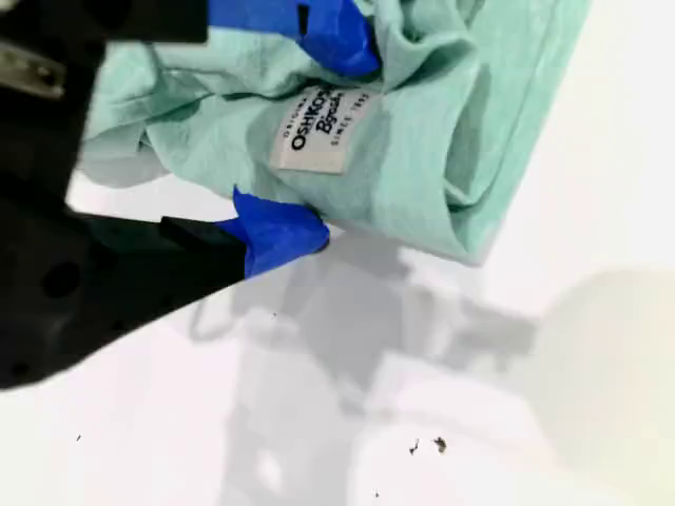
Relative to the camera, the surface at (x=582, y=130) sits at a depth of 7.1 cm.
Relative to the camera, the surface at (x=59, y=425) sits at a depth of 22.2 cm.
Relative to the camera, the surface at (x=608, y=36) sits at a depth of 6.9 cm.
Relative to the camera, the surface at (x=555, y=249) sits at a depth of 7.4 cm.
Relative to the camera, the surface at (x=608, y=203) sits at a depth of 6.9 cm.
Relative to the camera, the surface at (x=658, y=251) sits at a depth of 6.5 cm.
